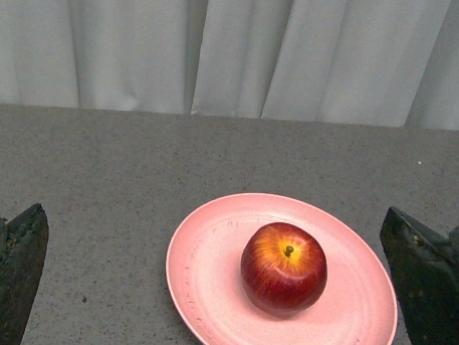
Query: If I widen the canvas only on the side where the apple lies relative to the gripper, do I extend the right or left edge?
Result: right
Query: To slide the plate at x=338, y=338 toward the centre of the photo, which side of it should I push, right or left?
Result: right
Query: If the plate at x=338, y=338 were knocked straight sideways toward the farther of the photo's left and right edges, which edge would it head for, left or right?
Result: left
